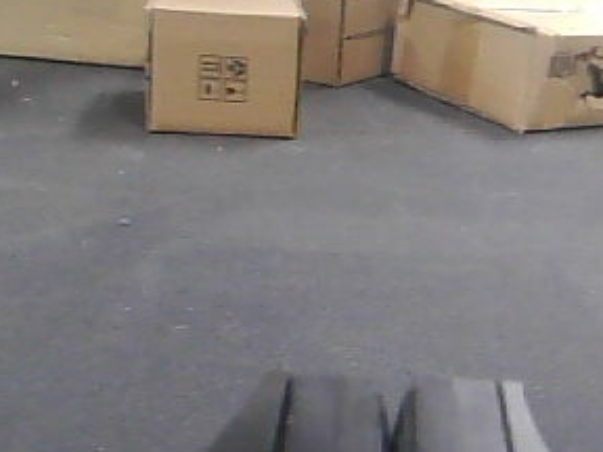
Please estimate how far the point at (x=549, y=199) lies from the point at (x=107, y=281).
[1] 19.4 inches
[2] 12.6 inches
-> 2
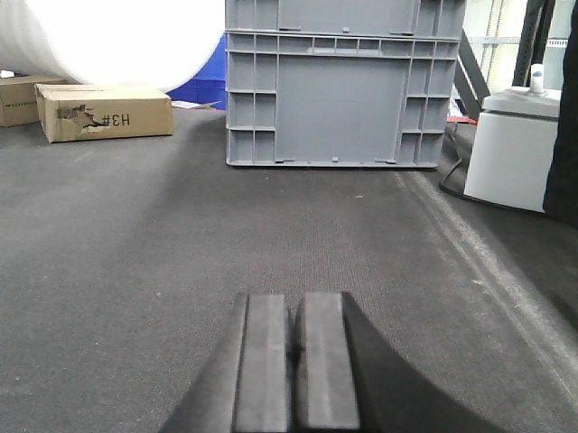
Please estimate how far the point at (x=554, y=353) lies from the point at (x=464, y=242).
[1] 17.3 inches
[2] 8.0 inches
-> 2
